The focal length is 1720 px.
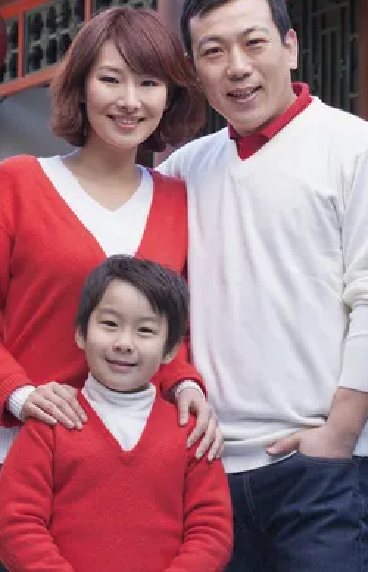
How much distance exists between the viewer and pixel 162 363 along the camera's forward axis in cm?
305

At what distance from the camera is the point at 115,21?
3073mm

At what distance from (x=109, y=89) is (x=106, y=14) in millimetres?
137

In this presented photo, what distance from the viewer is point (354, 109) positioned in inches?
300

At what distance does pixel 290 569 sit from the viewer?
9.60 ft

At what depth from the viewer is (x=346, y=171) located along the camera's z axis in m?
2.99

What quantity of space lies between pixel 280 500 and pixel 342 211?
1.66 ft

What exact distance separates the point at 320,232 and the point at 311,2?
508 cm

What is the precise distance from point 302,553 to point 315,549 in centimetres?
3

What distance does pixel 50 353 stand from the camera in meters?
3.05

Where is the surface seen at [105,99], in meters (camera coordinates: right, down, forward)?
(-0.14, -0.33, 3.06)

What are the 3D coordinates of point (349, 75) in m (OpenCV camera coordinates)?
(0.74, -0.93, 7.64)

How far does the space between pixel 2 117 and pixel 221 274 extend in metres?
7.13

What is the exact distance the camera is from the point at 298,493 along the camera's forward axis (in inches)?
115

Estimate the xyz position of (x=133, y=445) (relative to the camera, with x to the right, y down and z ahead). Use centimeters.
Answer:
(-9, 27, 297)

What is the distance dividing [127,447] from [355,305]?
1.51ft

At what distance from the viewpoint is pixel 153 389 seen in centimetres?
303

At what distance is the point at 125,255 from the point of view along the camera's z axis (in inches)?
118
